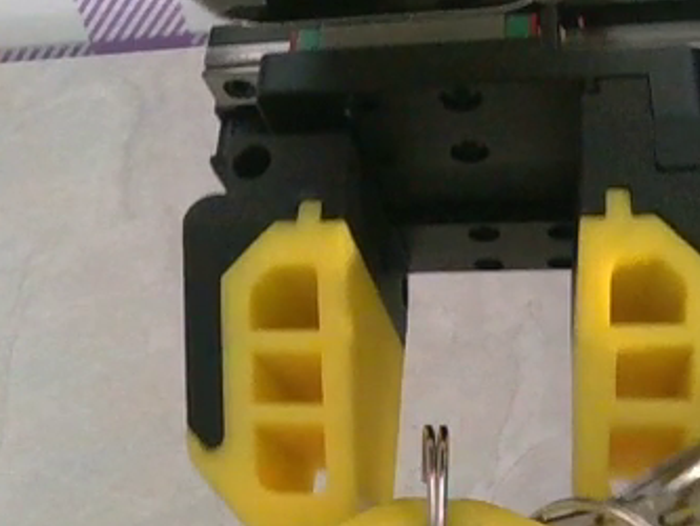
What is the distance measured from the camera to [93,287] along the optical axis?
1.579ft

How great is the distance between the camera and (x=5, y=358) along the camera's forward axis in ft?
1.480

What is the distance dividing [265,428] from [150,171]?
0.456 metres

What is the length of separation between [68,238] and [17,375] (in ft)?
0.342

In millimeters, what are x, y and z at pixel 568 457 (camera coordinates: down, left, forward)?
(85, -96, 356)

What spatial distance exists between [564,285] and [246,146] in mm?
322

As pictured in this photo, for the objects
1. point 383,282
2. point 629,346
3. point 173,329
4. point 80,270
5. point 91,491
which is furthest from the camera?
point 80,270

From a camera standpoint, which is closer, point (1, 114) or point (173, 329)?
point (173, 329)

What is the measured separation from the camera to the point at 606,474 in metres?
0.111

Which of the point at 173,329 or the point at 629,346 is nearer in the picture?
the point at 629,346

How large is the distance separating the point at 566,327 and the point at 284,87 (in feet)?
1.013

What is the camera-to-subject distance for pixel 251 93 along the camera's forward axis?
14.1 cm

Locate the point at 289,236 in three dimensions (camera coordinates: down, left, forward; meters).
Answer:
(-0.004, 0.009, 0.124)

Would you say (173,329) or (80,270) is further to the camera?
(80,270)

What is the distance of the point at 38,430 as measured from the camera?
41.4cm

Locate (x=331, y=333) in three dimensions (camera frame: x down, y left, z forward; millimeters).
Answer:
(10, 3, 121)

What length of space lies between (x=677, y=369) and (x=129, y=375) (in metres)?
0.356

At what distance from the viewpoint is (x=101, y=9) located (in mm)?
709

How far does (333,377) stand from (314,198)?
0.027 m

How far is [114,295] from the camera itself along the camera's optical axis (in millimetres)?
474

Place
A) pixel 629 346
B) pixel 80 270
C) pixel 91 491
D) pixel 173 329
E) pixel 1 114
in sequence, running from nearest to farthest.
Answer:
pixel 629 346 < pixel 91 491 < pixel 173 329 < pixel 80 270 < pixel 1 114

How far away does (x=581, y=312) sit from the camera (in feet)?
0.370

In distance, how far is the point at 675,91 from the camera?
0.116 m
